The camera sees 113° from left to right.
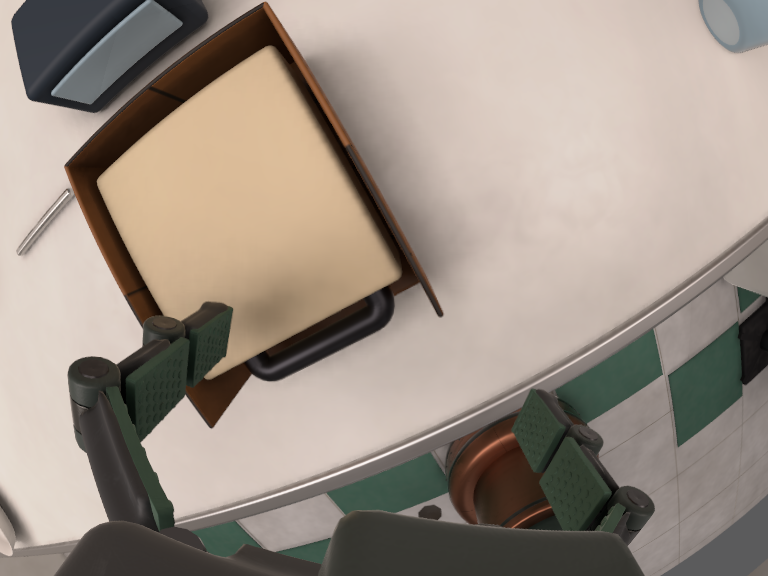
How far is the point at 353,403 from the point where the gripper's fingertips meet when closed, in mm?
121

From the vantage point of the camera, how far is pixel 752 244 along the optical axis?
23.9 centimetres

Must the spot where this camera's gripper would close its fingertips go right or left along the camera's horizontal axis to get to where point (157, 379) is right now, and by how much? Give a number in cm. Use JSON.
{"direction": "left", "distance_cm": 6.7}

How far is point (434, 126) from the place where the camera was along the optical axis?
0.233 meters

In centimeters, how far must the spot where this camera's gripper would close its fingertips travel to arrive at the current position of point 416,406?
12.3

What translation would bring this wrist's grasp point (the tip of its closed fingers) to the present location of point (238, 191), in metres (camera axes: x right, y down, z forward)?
(-0.067, -0.084, 0.004)

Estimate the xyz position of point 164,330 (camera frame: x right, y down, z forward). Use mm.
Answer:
(-75, 15, 119)

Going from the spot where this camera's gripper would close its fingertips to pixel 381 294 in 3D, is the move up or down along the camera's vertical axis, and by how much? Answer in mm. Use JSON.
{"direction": "up", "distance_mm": 35}

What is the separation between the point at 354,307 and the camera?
25.5cm

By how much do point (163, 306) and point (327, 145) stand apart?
11.9cm

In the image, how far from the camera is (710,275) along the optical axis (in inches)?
9.71

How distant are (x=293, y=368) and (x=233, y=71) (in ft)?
0.534

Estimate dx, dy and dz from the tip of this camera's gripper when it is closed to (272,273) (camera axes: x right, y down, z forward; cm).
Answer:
(-5.1, -4.5, 1.3)

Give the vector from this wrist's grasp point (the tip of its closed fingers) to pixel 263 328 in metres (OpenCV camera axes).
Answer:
(-0.058, -0.018, 0.019)

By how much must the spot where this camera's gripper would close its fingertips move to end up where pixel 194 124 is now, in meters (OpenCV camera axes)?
(-0.091, -0.118, -0.004)

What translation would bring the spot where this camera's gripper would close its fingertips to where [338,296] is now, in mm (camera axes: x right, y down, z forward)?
(-20, -35, 15)

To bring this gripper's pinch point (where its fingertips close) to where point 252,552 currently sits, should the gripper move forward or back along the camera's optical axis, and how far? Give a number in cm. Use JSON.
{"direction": "back", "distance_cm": 12.3}

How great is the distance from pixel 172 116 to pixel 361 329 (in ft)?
0.495

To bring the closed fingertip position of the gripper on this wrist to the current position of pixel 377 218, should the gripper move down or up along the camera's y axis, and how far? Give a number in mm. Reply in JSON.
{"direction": "up", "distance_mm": 76}

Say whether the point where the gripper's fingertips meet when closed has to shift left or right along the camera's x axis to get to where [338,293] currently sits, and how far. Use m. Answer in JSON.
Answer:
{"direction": "left", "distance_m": 0.020}
